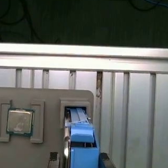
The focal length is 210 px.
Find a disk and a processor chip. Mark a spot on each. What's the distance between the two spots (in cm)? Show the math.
Disk: at (82, 154), depth ≈ 14.8 cm
Processor chip: at (19, 122), depth ≈ 29.1 cm
Offset across the image ≈ 7.7 cm
Depth offset = 29.1 − 14.8 = 14.3 cm
Total distance = √(offset across the image² + depth offset²) = √(7.7² + 14.3²) = 16.2 cm
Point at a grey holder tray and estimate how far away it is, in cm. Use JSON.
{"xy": [48, 96], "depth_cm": 30.4}
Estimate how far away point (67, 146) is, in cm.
16.2
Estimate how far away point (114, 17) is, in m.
1.152
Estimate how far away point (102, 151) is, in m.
0.310
